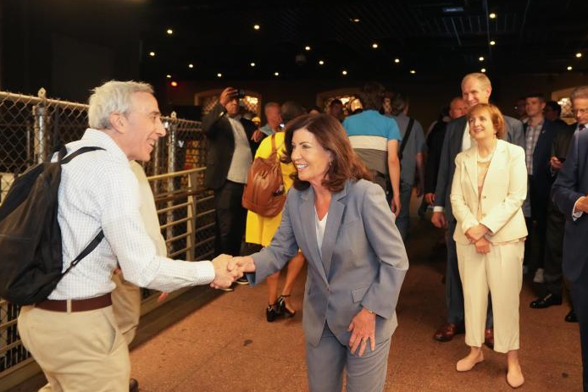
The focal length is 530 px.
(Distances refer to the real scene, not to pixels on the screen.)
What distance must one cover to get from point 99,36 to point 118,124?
6006 millimetres

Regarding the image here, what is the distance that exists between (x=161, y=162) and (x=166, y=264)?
3.41 meters

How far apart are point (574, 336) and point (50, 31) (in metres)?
6.12

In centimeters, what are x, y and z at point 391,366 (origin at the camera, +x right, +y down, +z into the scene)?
(62, 108, 340)

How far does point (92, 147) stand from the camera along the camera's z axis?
174cm

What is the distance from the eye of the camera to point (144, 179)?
8.60 ft

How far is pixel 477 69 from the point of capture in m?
16.5

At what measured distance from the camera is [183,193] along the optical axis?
4.65 metres

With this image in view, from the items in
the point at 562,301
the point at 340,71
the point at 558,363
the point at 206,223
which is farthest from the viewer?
the point at 340,71

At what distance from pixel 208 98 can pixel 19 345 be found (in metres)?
18.9

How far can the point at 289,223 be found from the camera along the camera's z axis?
220 centimetres

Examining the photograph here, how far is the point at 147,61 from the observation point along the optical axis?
54.3ft

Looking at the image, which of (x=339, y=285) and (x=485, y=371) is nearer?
(x=339, y=285)

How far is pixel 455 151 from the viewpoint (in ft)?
12.3

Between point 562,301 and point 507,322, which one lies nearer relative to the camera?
point 507,322

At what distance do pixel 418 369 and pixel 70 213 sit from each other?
2.47 m

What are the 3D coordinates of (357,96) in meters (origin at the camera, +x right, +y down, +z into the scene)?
(0.56, -0.88, 4.71)

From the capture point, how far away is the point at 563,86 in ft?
55.3

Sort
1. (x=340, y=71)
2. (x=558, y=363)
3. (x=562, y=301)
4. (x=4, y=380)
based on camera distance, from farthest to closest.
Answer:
(x=340, y=71), (x=562, y=301), (x=558, y=363), (x=4, y=380)

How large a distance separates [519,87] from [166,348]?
1696 cm

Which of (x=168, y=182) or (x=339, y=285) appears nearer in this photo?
(x=339, y=285)

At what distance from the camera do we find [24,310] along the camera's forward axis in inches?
69.2

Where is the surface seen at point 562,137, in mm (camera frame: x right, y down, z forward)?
(2464, -537, 4906)
